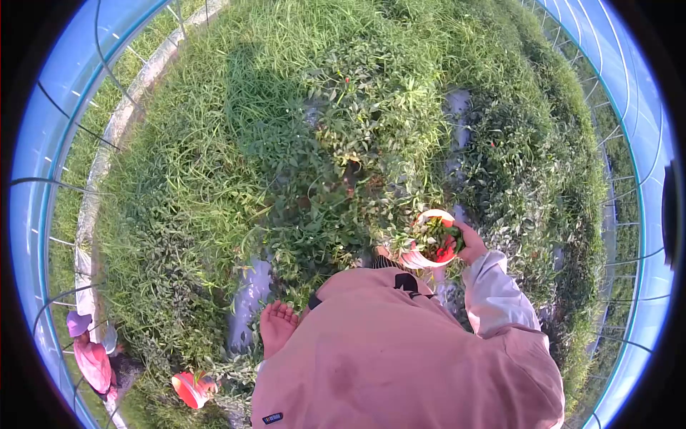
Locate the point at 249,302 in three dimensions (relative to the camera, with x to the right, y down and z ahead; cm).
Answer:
(-58.7, 53.4, 119.1)

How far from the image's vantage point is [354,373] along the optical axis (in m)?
0.175

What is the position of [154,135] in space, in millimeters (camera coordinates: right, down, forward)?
(-1517, -640, 1150)

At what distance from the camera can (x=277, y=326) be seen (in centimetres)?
47.7

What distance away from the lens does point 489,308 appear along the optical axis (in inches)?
11.66

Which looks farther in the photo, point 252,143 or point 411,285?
point 252,143

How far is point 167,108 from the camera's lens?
1056mm

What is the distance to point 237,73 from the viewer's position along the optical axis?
1.078 meters

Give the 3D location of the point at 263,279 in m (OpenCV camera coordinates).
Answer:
(-0.510, 0.397, 1.265)

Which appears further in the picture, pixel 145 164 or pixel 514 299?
pixel 145 164

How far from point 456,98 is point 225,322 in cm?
258.8

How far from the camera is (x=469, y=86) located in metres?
1.470

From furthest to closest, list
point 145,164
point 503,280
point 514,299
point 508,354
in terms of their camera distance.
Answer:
point 145,164 > point 503,280 > point 514,299 > point 508,354

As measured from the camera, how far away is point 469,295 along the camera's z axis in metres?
0.418

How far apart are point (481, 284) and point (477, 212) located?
1106mm

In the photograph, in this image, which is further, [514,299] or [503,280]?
[503,280]

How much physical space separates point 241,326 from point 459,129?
210.2 centimetres

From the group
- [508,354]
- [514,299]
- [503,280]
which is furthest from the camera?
[503,280]

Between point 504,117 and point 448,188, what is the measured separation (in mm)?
856

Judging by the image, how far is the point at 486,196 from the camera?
46.84 inches

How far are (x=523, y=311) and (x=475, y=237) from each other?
0.872 ft

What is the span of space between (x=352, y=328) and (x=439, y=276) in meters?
1.236

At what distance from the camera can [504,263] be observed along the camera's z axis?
15.70 inches
